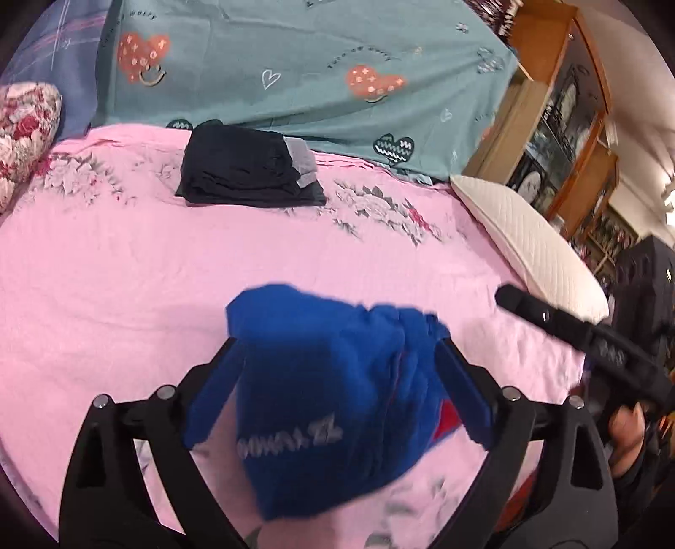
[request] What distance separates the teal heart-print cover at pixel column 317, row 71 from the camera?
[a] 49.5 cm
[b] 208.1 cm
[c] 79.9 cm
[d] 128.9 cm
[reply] [a] 49.5 cm
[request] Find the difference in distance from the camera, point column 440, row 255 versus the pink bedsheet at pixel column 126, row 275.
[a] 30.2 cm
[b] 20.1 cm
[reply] [a] 30.2 cm
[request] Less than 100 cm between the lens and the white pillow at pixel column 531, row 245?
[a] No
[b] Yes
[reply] [b] Yes
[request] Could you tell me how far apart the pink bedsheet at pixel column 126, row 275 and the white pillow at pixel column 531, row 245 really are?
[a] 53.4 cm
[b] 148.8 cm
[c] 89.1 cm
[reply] [c] 89.1 cm
